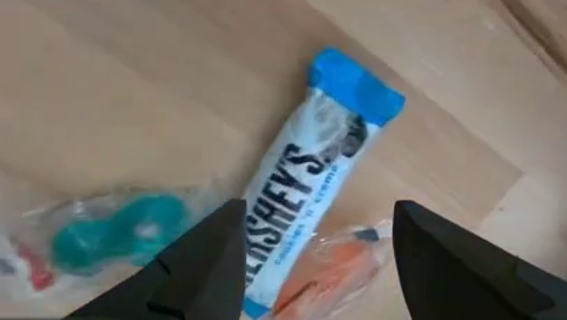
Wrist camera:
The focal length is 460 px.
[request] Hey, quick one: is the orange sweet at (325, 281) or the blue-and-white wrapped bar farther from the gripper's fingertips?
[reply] the orange sweet
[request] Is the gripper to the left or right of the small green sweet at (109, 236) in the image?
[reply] right
